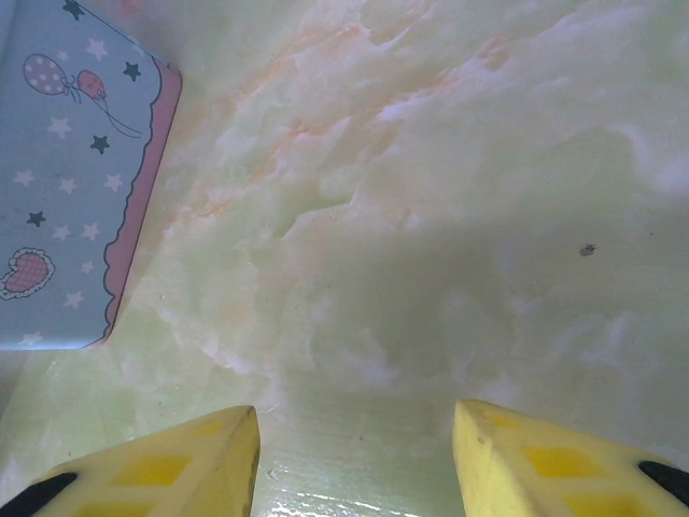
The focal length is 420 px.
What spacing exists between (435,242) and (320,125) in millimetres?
58

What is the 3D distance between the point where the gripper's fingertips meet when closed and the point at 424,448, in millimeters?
30

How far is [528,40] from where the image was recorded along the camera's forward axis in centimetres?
11.6

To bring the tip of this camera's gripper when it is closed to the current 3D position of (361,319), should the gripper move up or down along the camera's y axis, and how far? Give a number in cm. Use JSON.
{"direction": "up", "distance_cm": 1.9}

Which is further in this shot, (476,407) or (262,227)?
(262,227)

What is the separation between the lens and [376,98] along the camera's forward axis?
0.440ft

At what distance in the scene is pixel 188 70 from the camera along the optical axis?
0.575 feet

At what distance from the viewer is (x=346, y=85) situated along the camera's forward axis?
140 millimetres

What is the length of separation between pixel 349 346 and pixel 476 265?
44mm

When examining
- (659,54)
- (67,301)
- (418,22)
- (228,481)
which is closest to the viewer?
(228,481)

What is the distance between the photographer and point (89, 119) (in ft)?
0.494

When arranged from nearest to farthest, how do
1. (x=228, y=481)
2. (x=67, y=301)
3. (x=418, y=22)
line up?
(x=228, y=481)
(x=418, y=22)
(x=67, y=301)

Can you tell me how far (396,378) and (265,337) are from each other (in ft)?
0.152

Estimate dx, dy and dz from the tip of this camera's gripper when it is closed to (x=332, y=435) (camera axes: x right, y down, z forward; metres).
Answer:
(-0.006, 0.015, 0.030)

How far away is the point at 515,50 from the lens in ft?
0.384

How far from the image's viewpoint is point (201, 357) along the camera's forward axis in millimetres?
148

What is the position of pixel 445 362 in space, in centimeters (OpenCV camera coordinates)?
(2.6, 2.8, 11.2)

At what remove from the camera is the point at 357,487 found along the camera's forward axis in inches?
4.61

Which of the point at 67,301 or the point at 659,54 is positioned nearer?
the point at 659,54

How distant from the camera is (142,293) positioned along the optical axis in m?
0.166

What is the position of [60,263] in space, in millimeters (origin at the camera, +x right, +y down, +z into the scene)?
(-103, 1, 148)

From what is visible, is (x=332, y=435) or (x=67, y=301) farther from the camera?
(x=67, y=301)

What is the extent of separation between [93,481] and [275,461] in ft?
0.246

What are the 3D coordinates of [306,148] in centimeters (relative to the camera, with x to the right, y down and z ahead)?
(-1.4, -3.8, 14.3)

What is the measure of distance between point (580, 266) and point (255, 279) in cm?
9.8

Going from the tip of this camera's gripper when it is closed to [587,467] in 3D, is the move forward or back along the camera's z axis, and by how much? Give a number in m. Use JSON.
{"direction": "back", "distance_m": 0.026}

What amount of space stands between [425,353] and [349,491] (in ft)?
0.148
